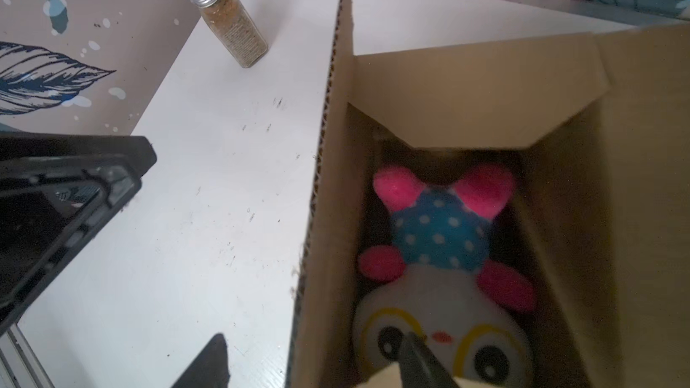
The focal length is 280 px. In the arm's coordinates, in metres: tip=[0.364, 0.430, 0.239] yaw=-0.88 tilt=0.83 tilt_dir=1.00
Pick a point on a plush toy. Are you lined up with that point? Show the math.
Plush toy: pixel (442, 287)
Where the gripper would land, going straight down: (368, 310)
Gap right in the image ≈ 0.054 m
Gap up in the image ≈ 0.015 m
Image right, in the arm's axes = (cos(yaw), sin(yaw)) = (cos(-0.88), sin(-0.88)) = (0.637, -0.771)
Image up, in the arm's axes = (-sin(yaw), cos(yaw)) = (0.771, 0.637)
Move = gap right · image right + gap up · image up = 0.054 · (0.637, -0.771) + 0.015 · (0.771, 0.637) = (0.046, -0.032) m
Target = tip + move = (0.364, 0.430) + (0.046, -0.032) = (0.410, 0.398) m
Distance to move = √(0.046² + (-0.032)²) = 0.056 m
Lined up (within 0.02 m)? 0.056 ≥ 0.02, so no
